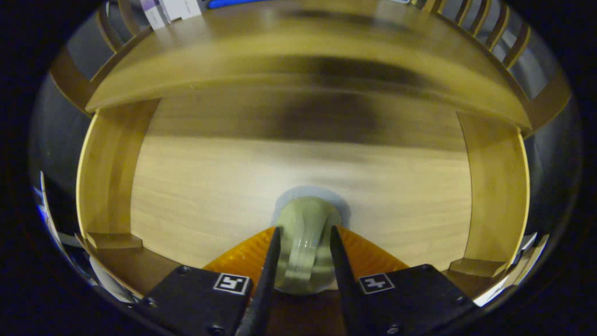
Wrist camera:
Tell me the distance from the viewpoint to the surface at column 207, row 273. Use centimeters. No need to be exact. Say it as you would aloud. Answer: Seven centimetres
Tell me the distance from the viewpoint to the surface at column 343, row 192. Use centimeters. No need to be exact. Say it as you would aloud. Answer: Nineteen centimetres
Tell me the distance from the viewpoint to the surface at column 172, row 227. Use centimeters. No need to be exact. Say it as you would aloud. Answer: Eighteen centimetres
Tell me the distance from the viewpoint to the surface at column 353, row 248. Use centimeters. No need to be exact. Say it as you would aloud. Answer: Eleven centimetres
